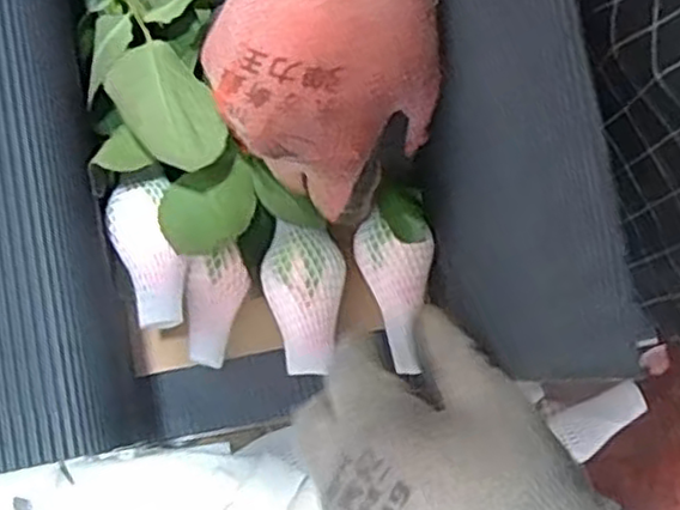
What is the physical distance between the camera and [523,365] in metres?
0.271

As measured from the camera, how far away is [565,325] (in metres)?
0.233

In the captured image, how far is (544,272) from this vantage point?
24.5cm

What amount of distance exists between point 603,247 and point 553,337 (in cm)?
4.5

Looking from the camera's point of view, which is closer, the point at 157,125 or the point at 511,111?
the point at 511,111

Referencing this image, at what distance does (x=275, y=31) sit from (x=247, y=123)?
3.4cm

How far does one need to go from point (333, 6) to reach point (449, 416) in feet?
0.461

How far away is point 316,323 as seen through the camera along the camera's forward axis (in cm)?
32.9

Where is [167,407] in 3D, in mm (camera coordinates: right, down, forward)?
(-84, 74, 381)

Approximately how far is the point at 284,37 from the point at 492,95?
0.073m

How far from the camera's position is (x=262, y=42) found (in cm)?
27.8

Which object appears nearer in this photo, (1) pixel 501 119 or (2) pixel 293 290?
(1) pixel 501 119

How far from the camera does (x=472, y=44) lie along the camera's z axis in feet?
0.882

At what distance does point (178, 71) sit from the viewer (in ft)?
1.059

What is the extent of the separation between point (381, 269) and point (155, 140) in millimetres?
110

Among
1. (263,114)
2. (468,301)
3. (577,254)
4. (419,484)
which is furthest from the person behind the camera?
(468,301)

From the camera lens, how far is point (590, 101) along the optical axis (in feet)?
0.673

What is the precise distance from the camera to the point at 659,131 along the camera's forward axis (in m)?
0.241

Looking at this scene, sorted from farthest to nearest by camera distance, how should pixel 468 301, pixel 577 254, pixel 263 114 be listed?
pixel 468 301 > pixel 263 114 > pixel 577 254

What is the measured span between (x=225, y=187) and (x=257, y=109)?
57 mm

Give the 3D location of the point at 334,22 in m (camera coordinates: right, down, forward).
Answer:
(-0.002, -0.078, 0.265)

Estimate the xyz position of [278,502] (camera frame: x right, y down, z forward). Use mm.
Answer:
(-29, 115, 370)

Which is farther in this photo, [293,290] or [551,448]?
[293,290]
